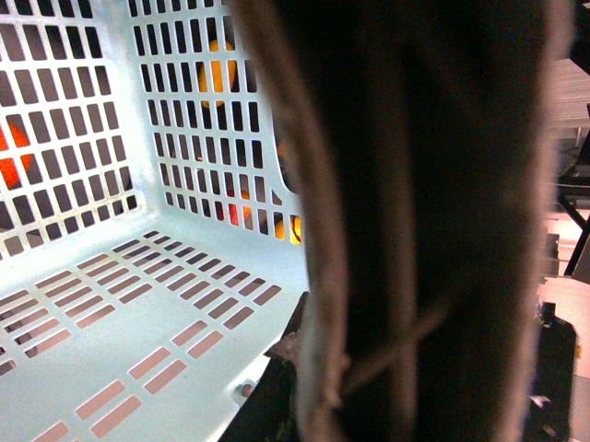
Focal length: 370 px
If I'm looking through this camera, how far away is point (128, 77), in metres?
About 0.298 metres.
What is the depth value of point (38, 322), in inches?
About 9.6 inches.
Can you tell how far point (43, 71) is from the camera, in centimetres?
About 26.5 centimetres.
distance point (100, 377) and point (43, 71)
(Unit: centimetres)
About 21.9 centimetres.
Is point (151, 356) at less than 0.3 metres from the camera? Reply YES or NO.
YES.
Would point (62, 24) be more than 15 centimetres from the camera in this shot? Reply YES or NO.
YES.
